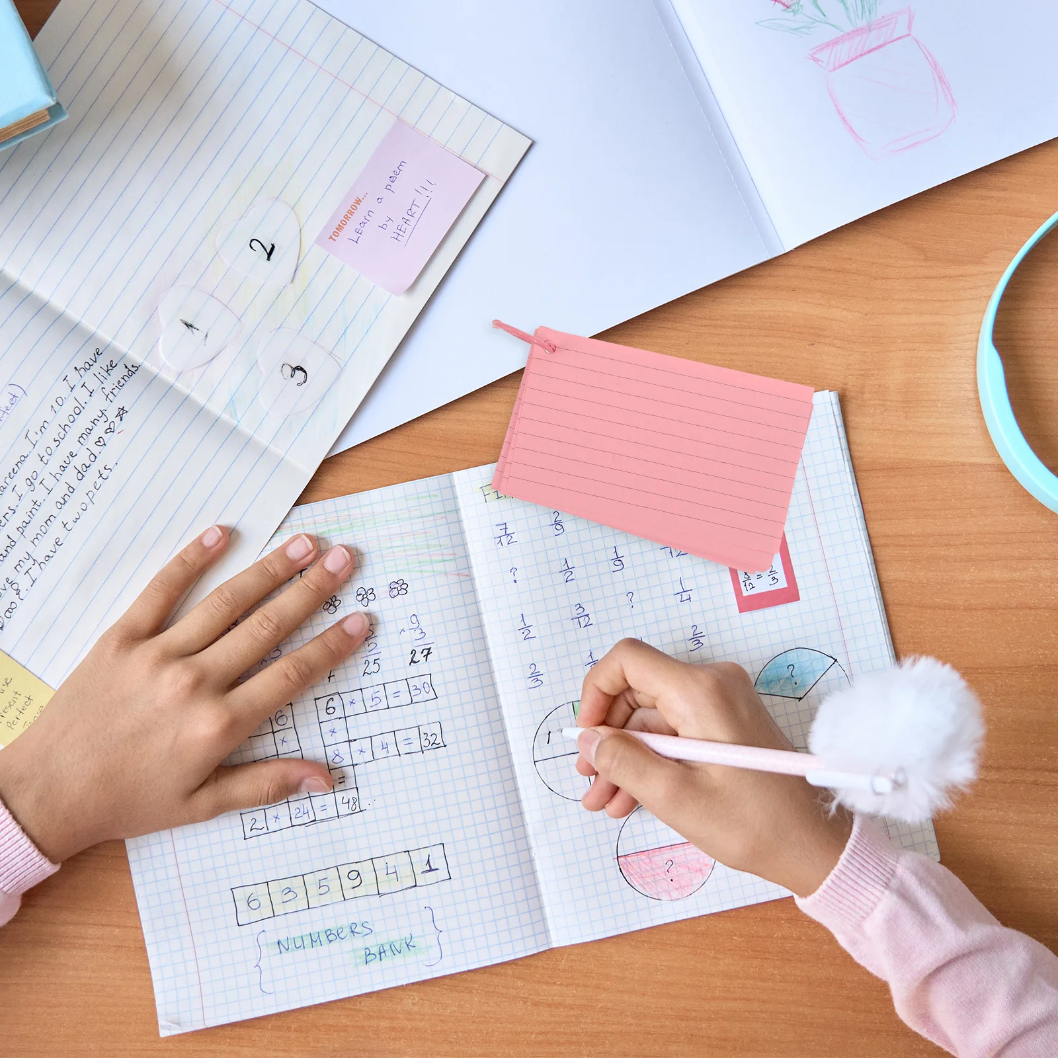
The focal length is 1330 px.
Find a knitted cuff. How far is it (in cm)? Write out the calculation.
Pixel: (854, 879)
Endpoints: (824, 924), (883, 835)
Size in the image = sqrt((883 - 824)^2 + (924 - 835)^2) = 107 px
Real size: about 4.8 cm
Distance from the camera = focal length * real size / size in the image = 1330 * 4.8 / 107 = 59.7 cm
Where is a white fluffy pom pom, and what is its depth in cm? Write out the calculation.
Pixel: (902, 738)
Endpoints: (813, 752), (982, 723)
Size in the image = sqrt((982 - 813)^2 + (752 - 723)^2) = 171 px
Real size: about 6.6 cm
Distance from the camera = focal length * real size / size in the image = 1330 * 6.6 / 171 = 51.3 cm
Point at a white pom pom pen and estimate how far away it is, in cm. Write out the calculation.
Pixel: (759, 760)
Endpoints: (565, 728), (898, 785)
Size in the image = sqrt((898 - 565)^2 + (785 - 728)^2) = 338 px
Real size: about 13.5 cm
Distance from the camera = focal length * real size / size in the image = 1330 * 13.5 / 338 = 53.1 cm
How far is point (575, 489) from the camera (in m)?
0.645
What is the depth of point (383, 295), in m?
0.648
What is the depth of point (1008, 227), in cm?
65.4
